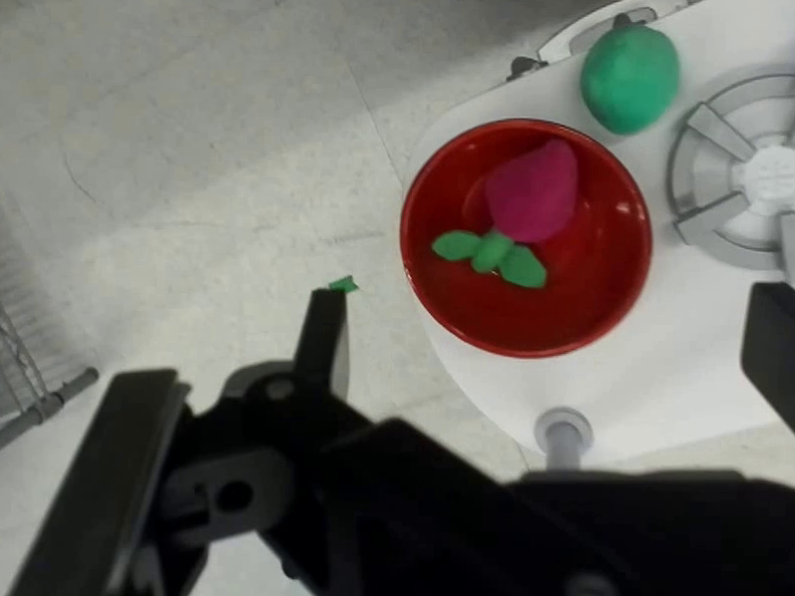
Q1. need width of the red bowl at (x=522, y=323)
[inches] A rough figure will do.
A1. about 6 inches

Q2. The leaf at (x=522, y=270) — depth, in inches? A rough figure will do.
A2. about 20 inches

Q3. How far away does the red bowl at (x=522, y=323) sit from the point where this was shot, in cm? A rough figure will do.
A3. about 50 centimeters

